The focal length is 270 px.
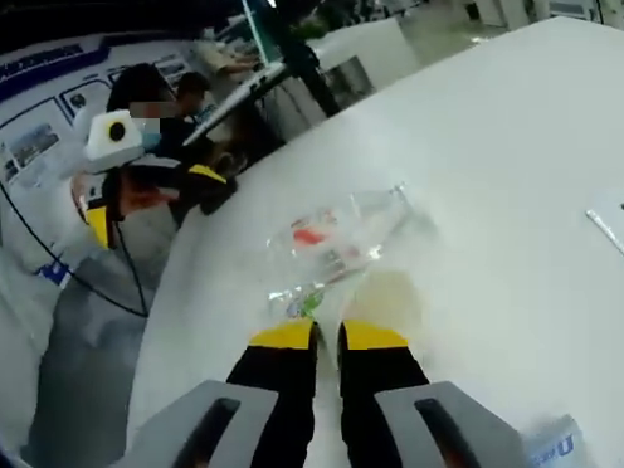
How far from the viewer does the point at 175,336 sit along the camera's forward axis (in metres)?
0.32

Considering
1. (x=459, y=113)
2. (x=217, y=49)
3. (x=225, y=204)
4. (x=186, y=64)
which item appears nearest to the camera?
(x=459, y=113)

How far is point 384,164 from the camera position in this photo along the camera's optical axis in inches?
12.40

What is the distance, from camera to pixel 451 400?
2.06 inches

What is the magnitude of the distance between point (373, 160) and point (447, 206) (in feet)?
0.47

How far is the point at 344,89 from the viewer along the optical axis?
166.1 cm

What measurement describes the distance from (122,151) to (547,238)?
419 mm

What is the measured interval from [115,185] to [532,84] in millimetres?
577

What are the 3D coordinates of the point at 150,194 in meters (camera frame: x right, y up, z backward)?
(-0.206, 0.044, -0.291)

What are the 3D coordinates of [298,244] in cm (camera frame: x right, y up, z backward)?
(-1.0, -0.9, -21.3)

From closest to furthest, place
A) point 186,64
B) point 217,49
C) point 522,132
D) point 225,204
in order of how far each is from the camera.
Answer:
point 522,132 < point 225,204 < point 217,49 < point 186,64

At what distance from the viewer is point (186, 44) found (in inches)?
136.05

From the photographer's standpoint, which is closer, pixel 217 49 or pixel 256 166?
pixel 256 166

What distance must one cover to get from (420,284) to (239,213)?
13.32 inches

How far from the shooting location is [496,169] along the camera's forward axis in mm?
208

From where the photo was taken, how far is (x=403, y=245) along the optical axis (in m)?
0.22

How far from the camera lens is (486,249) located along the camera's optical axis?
17.2 centimetres

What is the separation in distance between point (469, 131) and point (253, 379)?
12.84 inches

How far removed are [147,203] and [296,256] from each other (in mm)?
226

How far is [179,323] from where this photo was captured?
330 mm

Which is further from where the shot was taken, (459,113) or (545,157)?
(459,113)

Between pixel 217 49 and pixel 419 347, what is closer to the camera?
pixel 419 347

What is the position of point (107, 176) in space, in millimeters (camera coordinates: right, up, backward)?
(-237, 57, -235)
